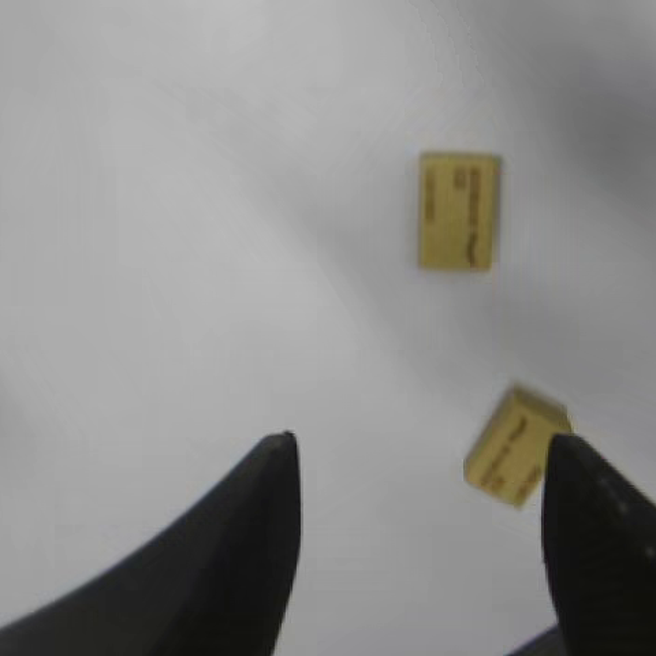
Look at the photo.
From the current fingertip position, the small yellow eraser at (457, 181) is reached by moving 11 millimeters to the right, 40 millimeters up and 89 millimeters forward.
